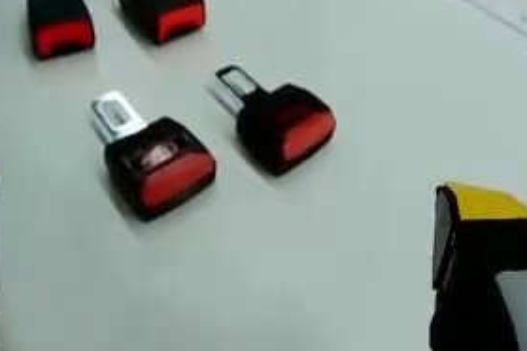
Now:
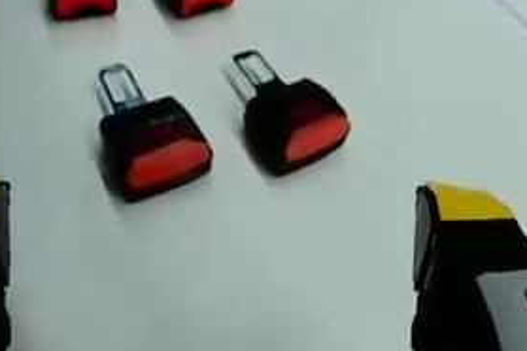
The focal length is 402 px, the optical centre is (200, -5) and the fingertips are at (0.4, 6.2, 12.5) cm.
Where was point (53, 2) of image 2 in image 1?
[34, 42]
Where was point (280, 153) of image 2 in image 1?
[277, 155]
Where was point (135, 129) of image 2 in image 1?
[137, 151]
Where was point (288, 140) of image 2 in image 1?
[282, 142]
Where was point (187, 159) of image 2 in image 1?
[194, 172]
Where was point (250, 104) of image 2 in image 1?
[240, 115]
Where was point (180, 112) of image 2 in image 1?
[179, 129]
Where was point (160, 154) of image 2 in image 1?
[168, 171]
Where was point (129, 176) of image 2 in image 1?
[142, 196]
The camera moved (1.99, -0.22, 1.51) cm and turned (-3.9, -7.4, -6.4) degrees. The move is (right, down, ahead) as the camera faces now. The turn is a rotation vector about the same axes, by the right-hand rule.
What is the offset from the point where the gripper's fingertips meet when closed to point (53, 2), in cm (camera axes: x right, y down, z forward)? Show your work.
In image 1: (34, 42)
Lens distortion: too large to triangulate
Estimated depth: about 30.0 cm
Right of the camera: about -11.5 cm
Down from the camera: about 0.6 cm
Offset = (right, down, depth) - fingertips = (-11.5, 0.6, 30.0) - (0.4, 6.2, 12.5) = (-11.9, -5.6, 17.5) cm
Would closing now pinch that exact spot? no
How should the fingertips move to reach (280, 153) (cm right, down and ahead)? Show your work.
In image 1: (277, 155)
Lens distortion: noticeable, but triangulation still works here
Corrected for the turn = (277, 155) rotated by (3.9, 7.4, 6.4) degrees = (312, 139)
Disparity in x = 312 - 280 = 32 px
Pixels from centre = 312 - 200 = 112 px
Depth = (focal length * move right - pixels from centre * move ahead) / disparity = (402 * 1.99 - 112 * 1.51) / 32 = (799.98 - 169.12) / 32 = 630.86 / 32 = 19.7 cm
Right of the camera: about 4.2 cm
Down from the camera: about 8.3 cm
Offset = (right, down, depth) - fingertips = (4.2, 8.3, 19.7) - (0.4, 6.2, 12.5) = (3.8, 2.1, 7.2) cm
Would closing now pinch that exact spot? no
